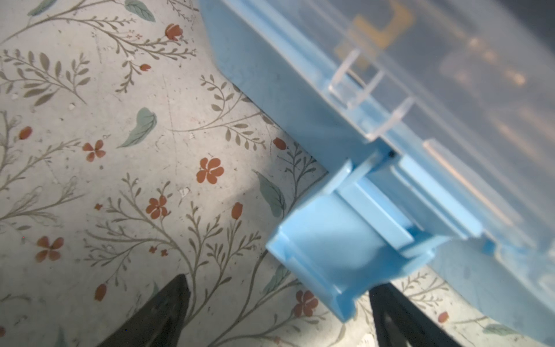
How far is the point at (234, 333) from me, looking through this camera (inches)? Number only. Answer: 4.4
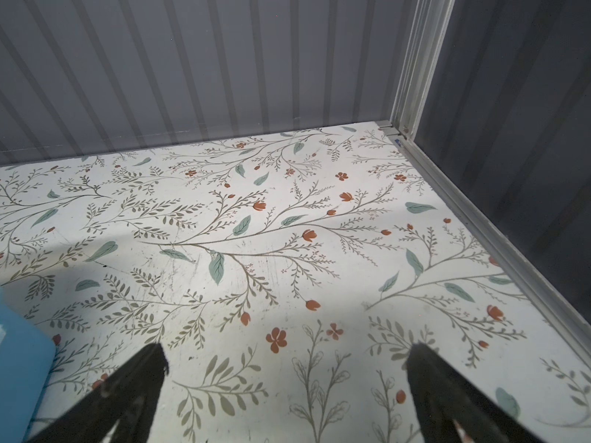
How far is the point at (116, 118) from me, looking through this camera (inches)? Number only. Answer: 16.0
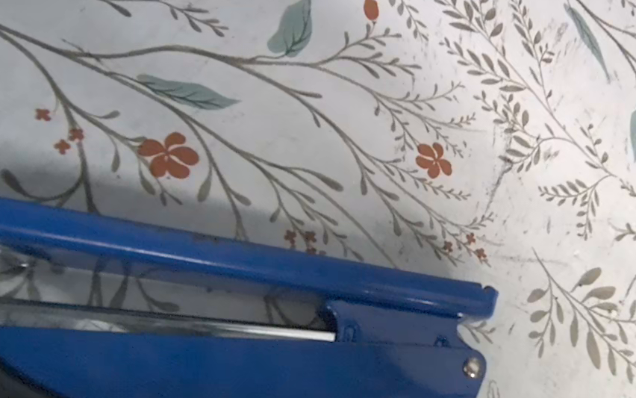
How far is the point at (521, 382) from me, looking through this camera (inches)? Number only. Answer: 6.5
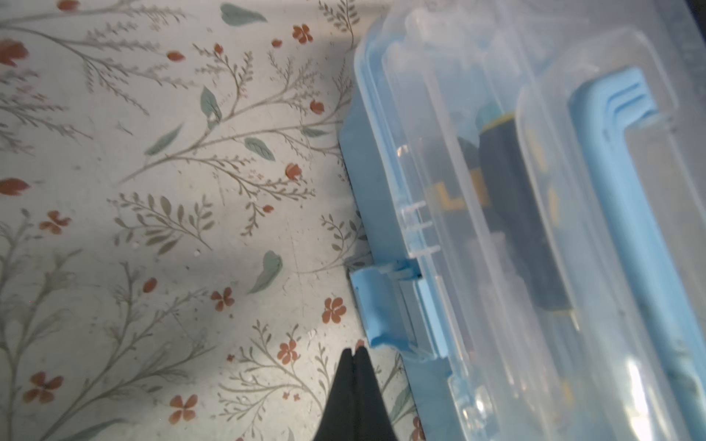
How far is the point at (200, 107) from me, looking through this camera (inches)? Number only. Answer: 6.5
